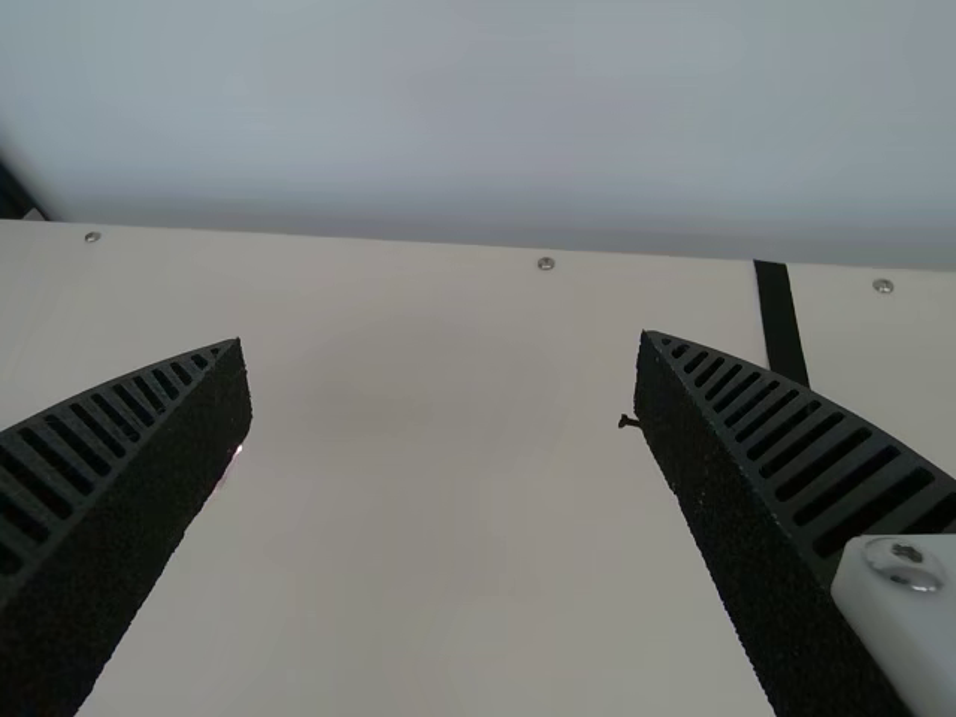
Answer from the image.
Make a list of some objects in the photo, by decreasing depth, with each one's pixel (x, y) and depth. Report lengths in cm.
- black tape strip: [784, 350]; 41.2 cm
- small black plastic piece: [99, 489]; 7.6 cm

